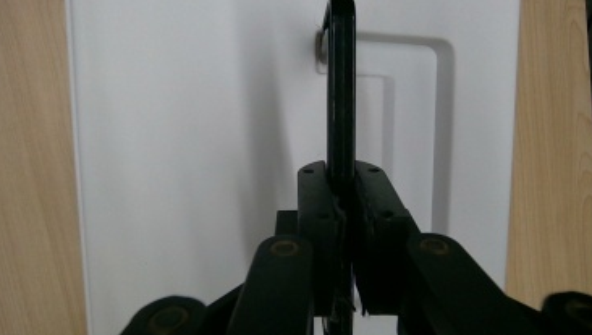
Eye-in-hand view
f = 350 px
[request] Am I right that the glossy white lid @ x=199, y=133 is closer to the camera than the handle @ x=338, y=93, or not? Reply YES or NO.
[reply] NO
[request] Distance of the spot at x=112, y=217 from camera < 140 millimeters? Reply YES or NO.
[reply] NO
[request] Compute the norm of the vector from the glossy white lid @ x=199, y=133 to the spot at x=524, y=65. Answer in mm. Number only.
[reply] 312
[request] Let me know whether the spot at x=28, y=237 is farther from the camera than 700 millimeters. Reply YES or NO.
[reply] NO
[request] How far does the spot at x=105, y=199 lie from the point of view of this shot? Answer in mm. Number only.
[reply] 270
